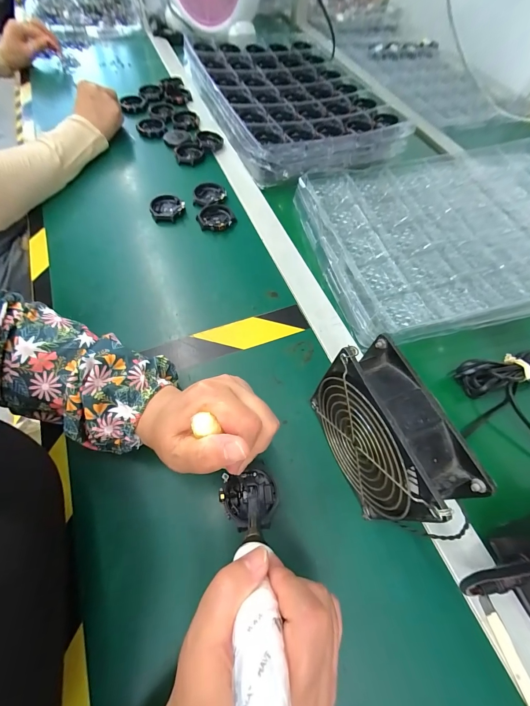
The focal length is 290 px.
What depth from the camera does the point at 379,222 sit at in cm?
43.5

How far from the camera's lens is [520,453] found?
330 millimetres

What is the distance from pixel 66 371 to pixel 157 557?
6.75 inches

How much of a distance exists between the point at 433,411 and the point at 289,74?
811 mm

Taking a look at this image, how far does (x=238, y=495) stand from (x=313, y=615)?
136 millimetres

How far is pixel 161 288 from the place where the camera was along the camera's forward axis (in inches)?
15.19

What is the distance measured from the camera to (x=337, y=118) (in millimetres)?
567

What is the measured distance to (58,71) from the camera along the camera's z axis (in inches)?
26.75

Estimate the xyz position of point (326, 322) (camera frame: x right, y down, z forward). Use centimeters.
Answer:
(7.7, -3.9, 36.7)

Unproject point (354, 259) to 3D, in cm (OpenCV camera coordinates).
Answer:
(12.0, -12.5, 39.2)

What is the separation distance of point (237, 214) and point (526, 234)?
0.433m

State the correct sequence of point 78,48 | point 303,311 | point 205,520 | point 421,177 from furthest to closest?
1. point 78,48
2. point 421,177
3. point 303,311
4. point 205,520

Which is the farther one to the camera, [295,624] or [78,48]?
[78,48]

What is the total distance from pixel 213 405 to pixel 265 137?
1.682ft

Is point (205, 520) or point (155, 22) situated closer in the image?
point (205, 520)

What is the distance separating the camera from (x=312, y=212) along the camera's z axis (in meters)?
0.449

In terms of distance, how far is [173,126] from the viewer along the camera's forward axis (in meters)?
0.570

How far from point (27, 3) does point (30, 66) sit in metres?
0.362

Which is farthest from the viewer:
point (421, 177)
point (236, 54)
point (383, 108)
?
point (236, 54)

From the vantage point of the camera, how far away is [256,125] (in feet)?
1.669

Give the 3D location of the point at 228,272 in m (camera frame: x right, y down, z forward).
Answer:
(-0.050, -0.111, 0.401)

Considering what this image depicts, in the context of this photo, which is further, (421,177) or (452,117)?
(452,117)

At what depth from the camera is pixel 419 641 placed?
0.761 ft
